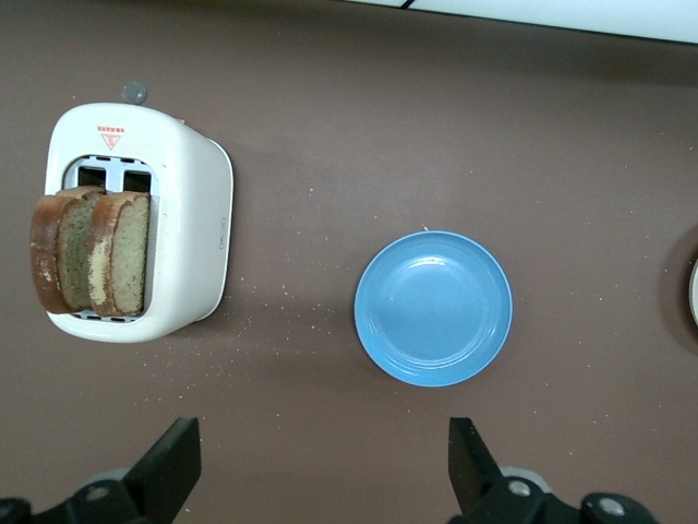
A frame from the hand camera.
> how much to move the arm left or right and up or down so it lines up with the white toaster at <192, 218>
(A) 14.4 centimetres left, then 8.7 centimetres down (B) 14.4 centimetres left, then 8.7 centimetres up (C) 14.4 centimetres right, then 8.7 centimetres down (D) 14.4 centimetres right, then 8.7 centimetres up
B
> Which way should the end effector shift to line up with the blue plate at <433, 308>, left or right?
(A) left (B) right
B
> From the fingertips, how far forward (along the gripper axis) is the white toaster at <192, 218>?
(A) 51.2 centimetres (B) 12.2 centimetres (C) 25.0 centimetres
C
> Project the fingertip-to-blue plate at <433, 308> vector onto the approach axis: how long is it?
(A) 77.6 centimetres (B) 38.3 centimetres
B
